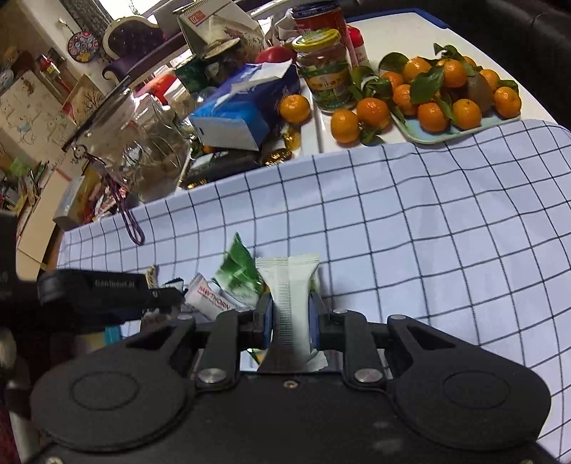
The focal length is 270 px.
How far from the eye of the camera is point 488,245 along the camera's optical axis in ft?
0.652

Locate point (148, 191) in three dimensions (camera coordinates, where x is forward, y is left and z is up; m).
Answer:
(0.417, 0.252, 0.076)

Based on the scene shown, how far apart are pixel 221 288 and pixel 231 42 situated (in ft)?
1.426

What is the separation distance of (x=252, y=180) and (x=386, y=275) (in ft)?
0.608

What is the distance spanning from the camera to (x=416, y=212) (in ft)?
0.790

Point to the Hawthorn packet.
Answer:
(210, 300)

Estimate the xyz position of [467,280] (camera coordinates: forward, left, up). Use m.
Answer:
(0.194, -0.153, -0.040)

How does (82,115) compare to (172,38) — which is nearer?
(82,115)

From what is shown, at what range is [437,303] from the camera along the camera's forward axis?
0.642 ft

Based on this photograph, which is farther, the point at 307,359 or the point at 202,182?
the point at 202,182

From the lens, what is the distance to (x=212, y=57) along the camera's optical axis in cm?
38.9

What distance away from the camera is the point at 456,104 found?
24.6cm

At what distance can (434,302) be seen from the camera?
0.197 m

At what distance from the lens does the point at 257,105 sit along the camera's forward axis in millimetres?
316

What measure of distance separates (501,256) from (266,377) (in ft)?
0.780

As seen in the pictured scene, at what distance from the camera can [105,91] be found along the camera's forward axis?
1690 mm

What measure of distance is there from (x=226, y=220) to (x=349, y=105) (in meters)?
0.239

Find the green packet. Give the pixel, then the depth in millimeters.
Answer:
(239, 275), 249 millimeters

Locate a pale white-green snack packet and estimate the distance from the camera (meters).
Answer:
(289,297), 0.133 meters

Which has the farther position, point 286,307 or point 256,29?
point 256,29
